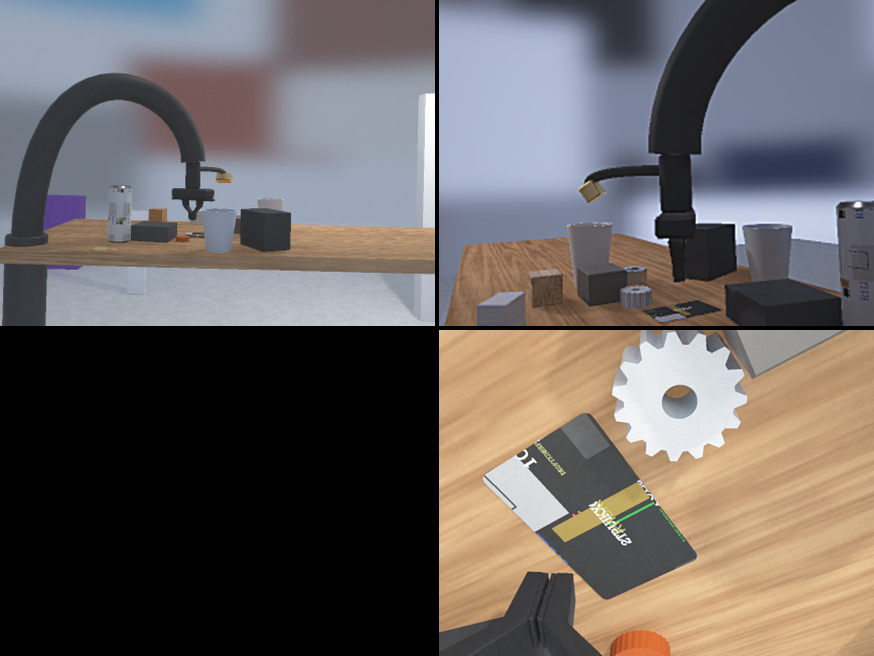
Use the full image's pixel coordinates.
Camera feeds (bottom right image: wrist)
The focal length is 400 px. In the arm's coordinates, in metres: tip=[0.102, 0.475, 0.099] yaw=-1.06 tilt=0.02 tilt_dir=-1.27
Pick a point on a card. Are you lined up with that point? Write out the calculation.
Card: pixel (591, 508)
Where the gripper would land: (570, 518)
Gap right in the picture: about 0.009 m
Gap up in the picture: about 0.006 m
Picture right, in the arm's axes = (cos(yaw), sin(yaw)) = (cos(-1.06), sin(-1.06)) = (0.489, -0.872)
Picture up, in the arm's axes = (-sin(yaw), cos(yaw)) = (0.872, 0.489)
Move = gap right * picture right + gap up * picture up = 0.009 * (0.489, -0.872) + 0.006 * (0.872, 0.489) = (0.010, -0.005) m
Target = tip + move = (0.102, 0.475) + (0.010, -0.005) = (0.112, 0.470) m
Distance to move = sqrt(0.010^2 + (-0.005)^2) = 0.011 m
Lined up (within 0.02 m)? 0.011 < 0.02, so yes
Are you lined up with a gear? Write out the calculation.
Gear: pixel (686, 412)
Where the gripper would land: (570, 518)
Gap right in the picture: about 0.044 m
Gap up in the picture: about 0.057 m
Picture right, in the arm's axes = (cos(yaw), sin(yaw)) = (cos(-1.06), sin(-1.06)) = (0.489, -0.872)
Picture up, in the arm's axes = (-sin(yaw), cos(yaw)) = (0.872, 0.489)
Move = gap right * picture right + gap up * picture up = 0.044 * (0.489, -0.872) + 0.057 * (0.872, 0.489) = (0.071, -0.010) m
Target = tip + move = (0.102, 0.475) + (0.071, -0.010) = (0.173, 0.465) m
Distance to move = sqrt(0.071^2 + (-0.010)^2) = 0.072 m
Lined up (within 0.02 m)? 0.072 >= 0.02, so no
